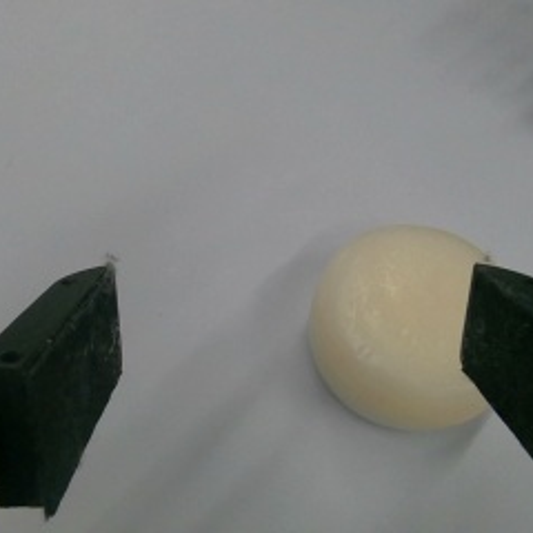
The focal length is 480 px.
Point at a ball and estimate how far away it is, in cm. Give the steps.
Pixel: (396, 327)
Edge pixels: (396, 225), (399, 427)
Apparent size = sqrt((399 - 396)^2 + (427 - 225)^2) = 202 px
True size: about 6.6 cm
Depth = focal length * true size / apparent size = 480 * 6.6 / 202 = 15.7 cm
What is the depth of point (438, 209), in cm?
21.5
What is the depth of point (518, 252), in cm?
20.4
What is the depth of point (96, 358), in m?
0.086
